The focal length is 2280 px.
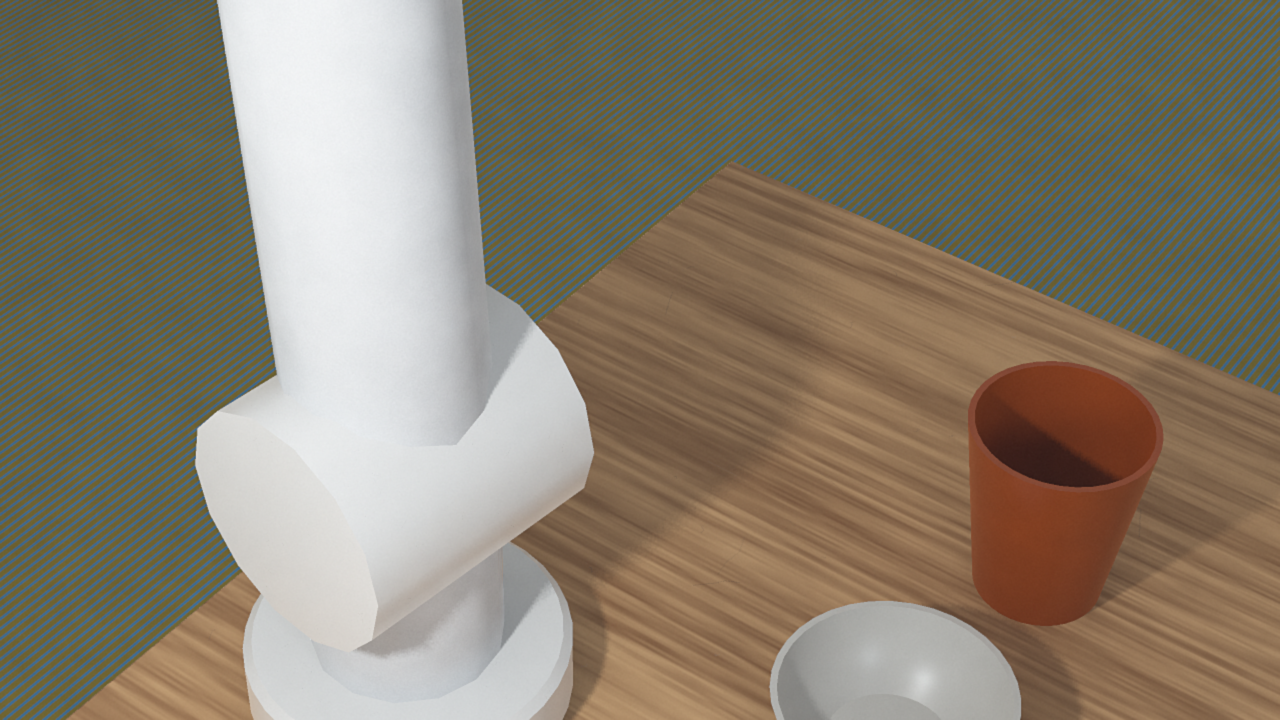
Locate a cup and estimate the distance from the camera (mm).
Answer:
[1045, 526], 980 mm

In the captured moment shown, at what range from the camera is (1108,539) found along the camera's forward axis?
39.15 inches

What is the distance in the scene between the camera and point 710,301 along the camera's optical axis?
47.42 inches

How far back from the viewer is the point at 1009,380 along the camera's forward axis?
102.0 centimetres

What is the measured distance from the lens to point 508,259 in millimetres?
2679

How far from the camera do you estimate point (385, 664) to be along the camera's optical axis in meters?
0.932

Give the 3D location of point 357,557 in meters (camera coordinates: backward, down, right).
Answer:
(-0.846, 0.073, -0.105)

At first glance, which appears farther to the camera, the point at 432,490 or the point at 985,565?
the point at 985,565

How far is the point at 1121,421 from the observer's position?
1.019 metres

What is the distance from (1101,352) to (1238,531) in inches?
5.40

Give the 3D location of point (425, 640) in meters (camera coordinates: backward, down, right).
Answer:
(-0.925, 0.114, -0.087)

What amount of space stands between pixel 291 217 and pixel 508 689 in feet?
0.832

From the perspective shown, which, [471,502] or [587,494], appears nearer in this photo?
[471,502]

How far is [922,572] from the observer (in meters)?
1.057

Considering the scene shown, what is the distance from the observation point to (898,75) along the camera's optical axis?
9.797 feet

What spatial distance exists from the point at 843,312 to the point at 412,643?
0.367 metres

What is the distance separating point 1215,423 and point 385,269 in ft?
1.665

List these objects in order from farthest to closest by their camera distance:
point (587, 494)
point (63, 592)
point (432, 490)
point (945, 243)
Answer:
1. point (945, 243)
2. point (63, 592)
3. point (587, 494)
4. point (432, 490)
